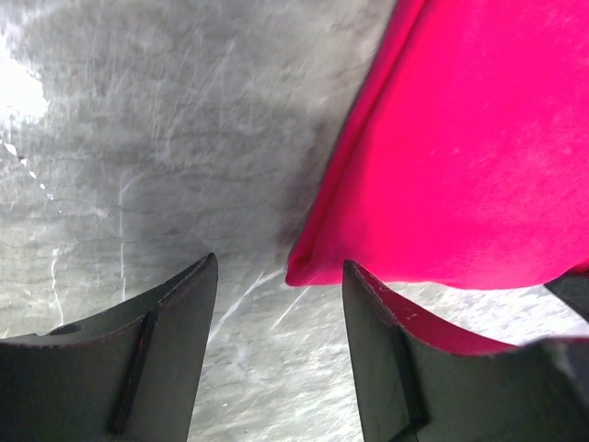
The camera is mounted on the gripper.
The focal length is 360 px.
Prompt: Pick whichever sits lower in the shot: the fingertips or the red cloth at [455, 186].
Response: the fingertips

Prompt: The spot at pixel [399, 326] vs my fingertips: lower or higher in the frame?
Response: lower

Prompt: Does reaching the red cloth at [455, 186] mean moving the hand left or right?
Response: right

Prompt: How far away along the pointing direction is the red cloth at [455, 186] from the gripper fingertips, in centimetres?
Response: 3.1 cm

